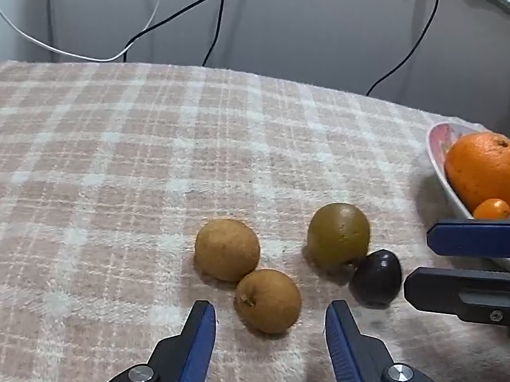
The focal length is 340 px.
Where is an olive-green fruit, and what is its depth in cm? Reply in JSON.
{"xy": [339, 226], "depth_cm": 15.2}
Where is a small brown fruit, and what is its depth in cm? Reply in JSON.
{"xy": [266, 295], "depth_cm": 12.9}
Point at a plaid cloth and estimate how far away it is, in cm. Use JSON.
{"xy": [29, 253], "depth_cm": 12.9}
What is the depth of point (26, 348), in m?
0.102
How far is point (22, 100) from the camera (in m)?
0.198
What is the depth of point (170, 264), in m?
0.148
